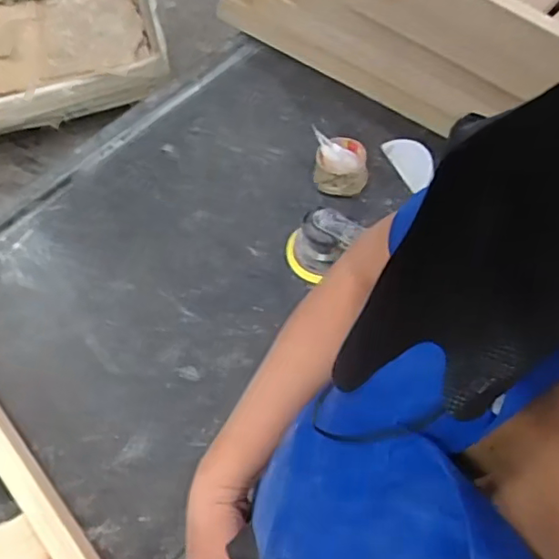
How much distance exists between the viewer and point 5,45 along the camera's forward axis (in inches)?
76.32

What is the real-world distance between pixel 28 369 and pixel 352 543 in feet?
2.34

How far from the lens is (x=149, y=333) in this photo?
874 millimetres

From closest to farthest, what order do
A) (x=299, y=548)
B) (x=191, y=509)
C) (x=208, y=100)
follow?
(x=299, y=548) < (x=191, y=509) < (x=208, y=100)

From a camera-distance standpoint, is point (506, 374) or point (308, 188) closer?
point (506, 374)

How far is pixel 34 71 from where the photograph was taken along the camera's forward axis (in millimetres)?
1877

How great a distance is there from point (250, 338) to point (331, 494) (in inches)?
22.27

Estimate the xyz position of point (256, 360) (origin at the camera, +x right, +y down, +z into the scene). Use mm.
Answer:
(-34, 119, 850)

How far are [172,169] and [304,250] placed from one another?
1.013 ft

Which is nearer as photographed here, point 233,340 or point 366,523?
point 366,523

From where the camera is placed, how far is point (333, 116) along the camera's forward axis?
1.07m

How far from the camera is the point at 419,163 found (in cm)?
100.6

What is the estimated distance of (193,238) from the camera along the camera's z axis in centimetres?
96.3

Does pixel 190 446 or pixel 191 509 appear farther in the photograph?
pixel 190 446

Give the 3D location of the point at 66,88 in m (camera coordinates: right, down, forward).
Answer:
(-0.697, -0.625, 1.885)

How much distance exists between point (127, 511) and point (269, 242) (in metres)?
0.45

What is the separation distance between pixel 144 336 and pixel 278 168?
384 millimetres

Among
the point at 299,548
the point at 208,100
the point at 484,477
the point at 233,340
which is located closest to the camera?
the point at 484,477

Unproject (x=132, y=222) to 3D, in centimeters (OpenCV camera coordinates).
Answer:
(-24.9, -9.6, 97.5)

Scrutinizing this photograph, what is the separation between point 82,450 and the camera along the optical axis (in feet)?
2.61

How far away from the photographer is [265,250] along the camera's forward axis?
3.077ft

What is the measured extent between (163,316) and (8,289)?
0.850 feet

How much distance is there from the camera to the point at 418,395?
0.29m
